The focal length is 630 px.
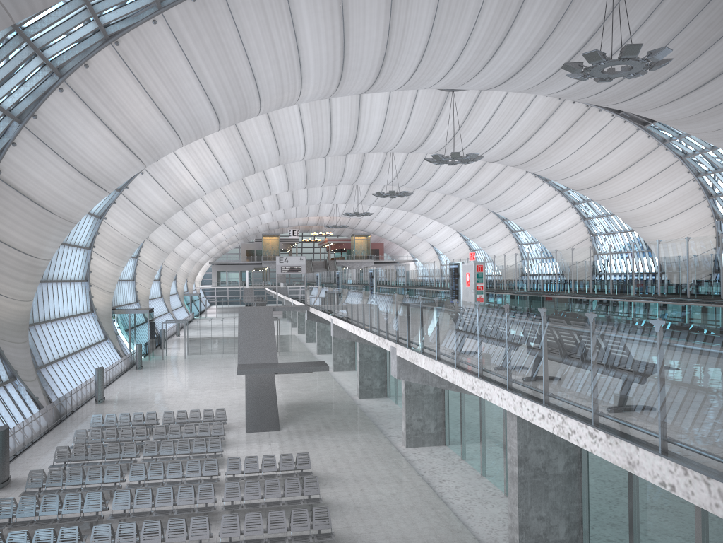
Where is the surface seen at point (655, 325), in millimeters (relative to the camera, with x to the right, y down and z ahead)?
(2318, 426, 4935)

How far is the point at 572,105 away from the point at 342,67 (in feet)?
75.1

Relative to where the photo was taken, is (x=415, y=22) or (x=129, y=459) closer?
(x=129, y=459)

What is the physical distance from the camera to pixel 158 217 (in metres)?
46.2

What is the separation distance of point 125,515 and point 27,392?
581 inches

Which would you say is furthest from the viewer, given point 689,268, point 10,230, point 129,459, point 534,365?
point 10,230

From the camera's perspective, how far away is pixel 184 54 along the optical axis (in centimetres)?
2458

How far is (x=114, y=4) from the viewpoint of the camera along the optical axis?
20.7 meters

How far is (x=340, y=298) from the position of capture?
2128 centimetres

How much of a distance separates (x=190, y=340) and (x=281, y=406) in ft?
72.1

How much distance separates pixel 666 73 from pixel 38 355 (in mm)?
34799

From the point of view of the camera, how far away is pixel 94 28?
21429 mm

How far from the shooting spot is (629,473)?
1245 cm

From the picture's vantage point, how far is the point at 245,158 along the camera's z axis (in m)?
45.4

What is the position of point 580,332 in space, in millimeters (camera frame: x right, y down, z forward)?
(2116, 589, 6043)

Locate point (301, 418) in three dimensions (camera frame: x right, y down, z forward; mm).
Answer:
(-2723, 6719, 28579)

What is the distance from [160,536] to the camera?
1426 cm

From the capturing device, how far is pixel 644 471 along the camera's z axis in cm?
511

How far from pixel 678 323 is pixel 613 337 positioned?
865mm

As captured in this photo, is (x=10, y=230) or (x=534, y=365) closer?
(x=534, y=365)

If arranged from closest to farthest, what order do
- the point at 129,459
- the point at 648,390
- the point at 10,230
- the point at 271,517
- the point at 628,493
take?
the point at 648,390
the point at 628,493
the point at 271,517
the point at 129,459
the point at 10,230

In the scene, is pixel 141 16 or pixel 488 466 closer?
pixel 488 466

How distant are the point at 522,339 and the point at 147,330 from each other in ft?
155
